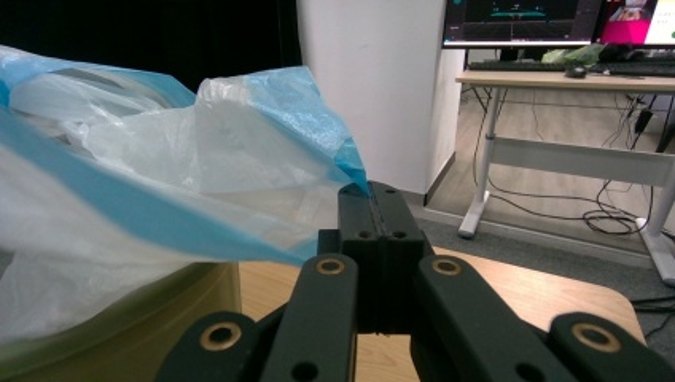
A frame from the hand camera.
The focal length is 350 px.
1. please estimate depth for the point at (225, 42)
57.1 in
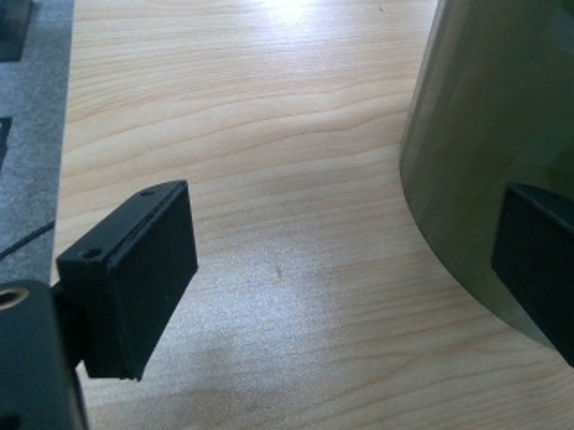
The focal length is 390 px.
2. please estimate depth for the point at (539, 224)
3.2 in
